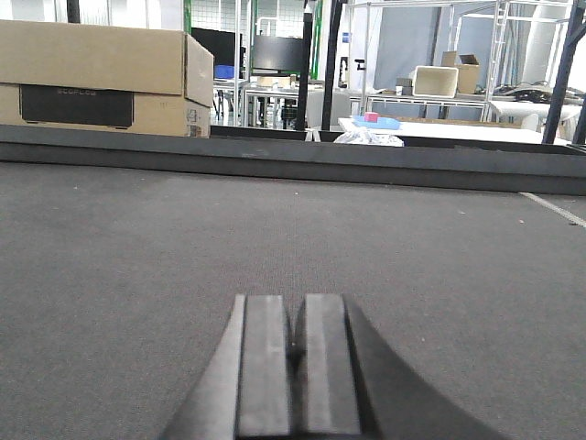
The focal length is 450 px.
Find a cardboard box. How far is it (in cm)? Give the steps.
Location: (82, 77)
Edge pixels: (101, 129), (108, 27)
Apparent span = sqrt((108 - 101)^2 + (129 - 27)^2) = 102 px
True span ≈ 20.8 cm
Depth = focal length * true span / apparent span = 450 * 20.8 / 102 = 91.8 cm
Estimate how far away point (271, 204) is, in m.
0.77
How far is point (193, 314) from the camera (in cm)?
42.8
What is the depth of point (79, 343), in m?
0.38
